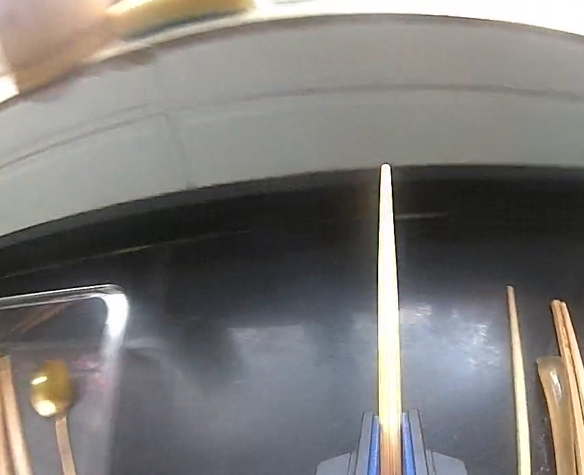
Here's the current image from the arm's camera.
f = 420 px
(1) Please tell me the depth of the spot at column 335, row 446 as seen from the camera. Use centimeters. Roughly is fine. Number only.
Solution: 23
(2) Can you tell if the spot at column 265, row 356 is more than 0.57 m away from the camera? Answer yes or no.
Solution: No
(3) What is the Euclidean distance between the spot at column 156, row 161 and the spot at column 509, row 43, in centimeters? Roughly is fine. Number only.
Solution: 28
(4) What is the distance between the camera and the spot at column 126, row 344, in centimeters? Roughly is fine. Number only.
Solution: 30
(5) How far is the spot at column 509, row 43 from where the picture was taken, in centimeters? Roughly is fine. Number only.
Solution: 25
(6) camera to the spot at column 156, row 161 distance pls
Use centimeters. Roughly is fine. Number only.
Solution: 33
